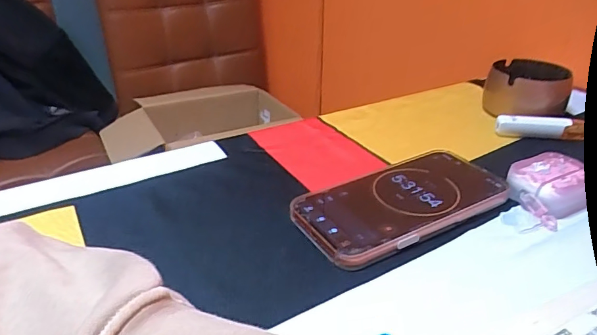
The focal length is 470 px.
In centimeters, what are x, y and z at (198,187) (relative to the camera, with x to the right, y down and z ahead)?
(-8.6, 1.7, 40.1)

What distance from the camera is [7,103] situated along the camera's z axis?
1.118 meters

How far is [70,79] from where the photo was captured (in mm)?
1189

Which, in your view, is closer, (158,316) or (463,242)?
(158,316)

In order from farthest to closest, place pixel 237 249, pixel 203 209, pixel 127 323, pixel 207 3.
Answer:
pixel 207 3, pixel 203 209, pixel 237 249, pixel 127 323

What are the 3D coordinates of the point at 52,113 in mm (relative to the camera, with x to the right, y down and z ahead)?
(-637, -140, 1211)

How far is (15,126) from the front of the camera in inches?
43.39

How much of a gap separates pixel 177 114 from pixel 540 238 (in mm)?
867

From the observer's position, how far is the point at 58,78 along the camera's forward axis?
1.178 metres

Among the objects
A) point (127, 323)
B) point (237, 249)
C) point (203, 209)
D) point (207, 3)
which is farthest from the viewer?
point (207, 3)

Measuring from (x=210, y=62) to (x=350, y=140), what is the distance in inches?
34.10

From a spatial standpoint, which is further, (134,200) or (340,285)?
(134,200)

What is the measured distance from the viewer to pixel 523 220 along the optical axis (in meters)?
0.355

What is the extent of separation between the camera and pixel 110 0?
1.158 metres

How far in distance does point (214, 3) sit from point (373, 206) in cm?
100.0

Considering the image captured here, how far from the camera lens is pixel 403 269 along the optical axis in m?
0.309

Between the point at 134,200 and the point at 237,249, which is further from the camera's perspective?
the point at 134,200

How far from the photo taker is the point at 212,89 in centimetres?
113.4

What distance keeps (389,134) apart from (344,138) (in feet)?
0.196

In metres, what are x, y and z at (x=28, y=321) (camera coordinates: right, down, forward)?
(-0.118, 0.067, 0.204)

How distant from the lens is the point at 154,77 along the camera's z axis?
1.194m

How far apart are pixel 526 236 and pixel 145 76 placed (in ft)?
3.444

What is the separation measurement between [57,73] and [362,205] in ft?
3.541
